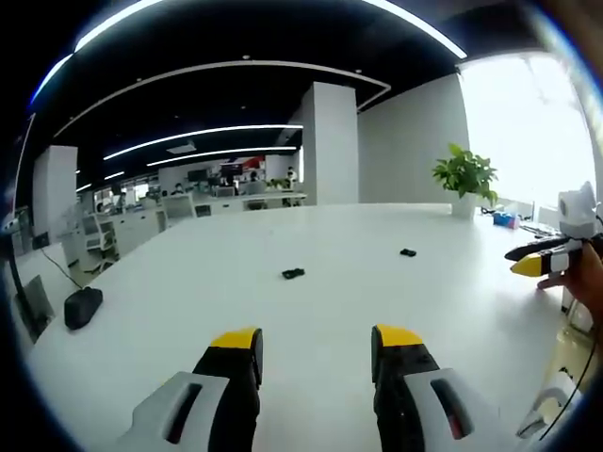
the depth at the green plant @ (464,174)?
about 67.4 cm
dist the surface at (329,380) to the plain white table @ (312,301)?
about 10.9 cm
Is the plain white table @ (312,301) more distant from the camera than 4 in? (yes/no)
yes
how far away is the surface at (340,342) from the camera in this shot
about 15.6 cm
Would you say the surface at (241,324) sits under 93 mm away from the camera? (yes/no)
no
